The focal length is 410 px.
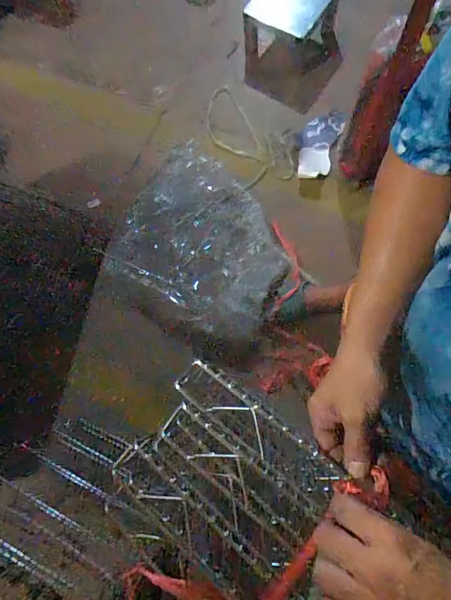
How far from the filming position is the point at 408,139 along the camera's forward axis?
0.330 metres

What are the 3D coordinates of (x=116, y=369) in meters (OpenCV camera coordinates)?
(-0.330, 0.210, 1.259)

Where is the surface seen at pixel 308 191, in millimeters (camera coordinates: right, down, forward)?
(314, -410, 1542)

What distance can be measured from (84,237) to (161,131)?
1.650 ft

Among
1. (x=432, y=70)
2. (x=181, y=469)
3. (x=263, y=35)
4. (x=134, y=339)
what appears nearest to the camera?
(x=432, y=70)

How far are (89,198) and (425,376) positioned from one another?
1330mm

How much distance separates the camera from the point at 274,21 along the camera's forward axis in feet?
5.083

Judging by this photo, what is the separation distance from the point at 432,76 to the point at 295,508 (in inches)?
15.19

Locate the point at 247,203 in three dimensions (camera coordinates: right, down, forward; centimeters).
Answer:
(8.0, -35.5, 150.5)

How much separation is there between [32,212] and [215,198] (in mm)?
633

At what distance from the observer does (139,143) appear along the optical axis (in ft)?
5.014

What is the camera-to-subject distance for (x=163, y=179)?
1.516 meters

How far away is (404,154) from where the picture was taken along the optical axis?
1.108ft

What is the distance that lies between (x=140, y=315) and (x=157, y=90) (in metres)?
0.918

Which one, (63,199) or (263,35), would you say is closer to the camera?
(63,199)

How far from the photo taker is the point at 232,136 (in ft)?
5.160

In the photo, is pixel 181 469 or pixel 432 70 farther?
pixel 181 469

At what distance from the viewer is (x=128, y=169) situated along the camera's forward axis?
4.958ft

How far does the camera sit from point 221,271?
1.433m

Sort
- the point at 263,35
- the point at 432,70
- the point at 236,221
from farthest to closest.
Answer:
the point at 263,35, the point at 236,221, the point at 432,70

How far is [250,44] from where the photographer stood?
1677mm

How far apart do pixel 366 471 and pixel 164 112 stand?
1.483m

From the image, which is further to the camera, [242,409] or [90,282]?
[90,282]
